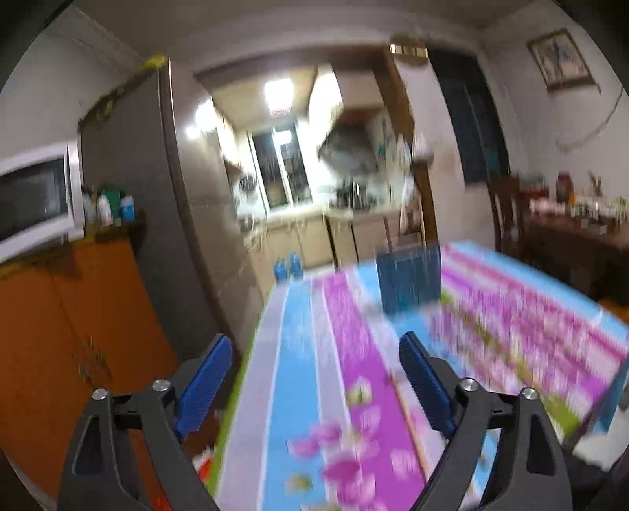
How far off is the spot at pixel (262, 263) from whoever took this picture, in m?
approximately 2.270 m
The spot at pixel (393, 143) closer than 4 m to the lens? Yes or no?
yes
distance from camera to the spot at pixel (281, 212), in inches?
approximately 145.6 in
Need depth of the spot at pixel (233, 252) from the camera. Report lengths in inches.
approximately 45.9 in
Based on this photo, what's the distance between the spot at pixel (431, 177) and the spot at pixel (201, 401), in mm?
approximately 1820 mm
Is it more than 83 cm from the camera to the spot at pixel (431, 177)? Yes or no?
yes
